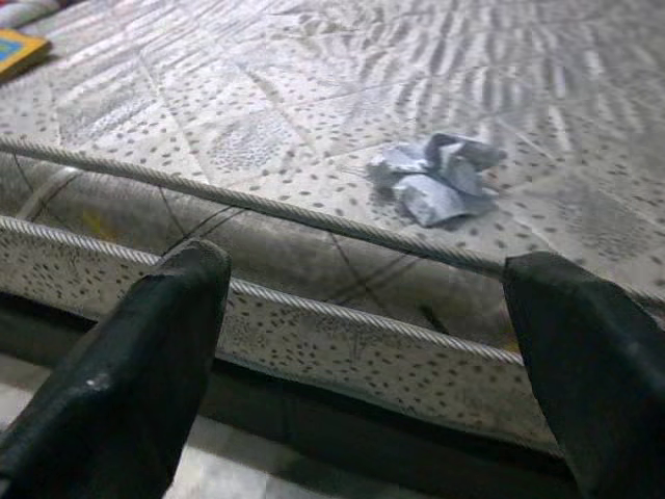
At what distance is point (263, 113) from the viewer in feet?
1.386

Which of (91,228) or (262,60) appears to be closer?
(91,228)

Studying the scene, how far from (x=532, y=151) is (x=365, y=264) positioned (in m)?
0.210

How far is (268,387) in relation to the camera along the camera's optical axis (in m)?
0.466

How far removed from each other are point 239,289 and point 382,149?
177mm

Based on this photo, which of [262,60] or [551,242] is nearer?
[551,242]

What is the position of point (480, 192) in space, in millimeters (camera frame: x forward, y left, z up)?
(323, -113, 41)

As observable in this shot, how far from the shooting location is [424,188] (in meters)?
0.314

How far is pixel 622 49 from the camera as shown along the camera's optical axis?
1.949 ft

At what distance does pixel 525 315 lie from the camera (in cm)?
9.2

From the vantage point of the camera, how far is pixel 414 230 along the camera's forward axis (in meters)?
0.314

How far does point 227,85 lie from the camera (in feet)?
1.525

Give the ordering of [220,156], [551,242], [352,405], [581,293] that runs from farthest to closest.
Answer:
[352,405] → [220,156] → [551,242] → [581,293]

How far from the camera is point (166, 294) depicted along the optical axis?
0.225 ft

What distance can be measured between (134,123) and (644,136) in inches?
19.81

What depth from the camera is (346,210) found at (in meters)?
0.328

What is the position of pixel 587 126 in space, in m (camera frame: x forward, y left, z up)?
(0.433, -0.262, 0.124)

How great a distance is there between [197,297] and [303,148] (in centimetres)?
32.2

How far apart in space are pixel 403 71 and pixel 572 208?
10.43 inches

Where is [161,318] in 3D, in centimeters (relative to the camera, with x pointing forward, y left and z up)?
(6.5, 2.6, -1.1)

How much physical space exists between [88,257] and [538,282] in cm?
40.3

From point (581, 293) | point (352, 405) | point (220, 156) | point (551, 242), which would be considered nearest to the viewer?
point (581, 293)

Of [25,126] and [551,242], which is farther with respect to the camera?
[25,126]
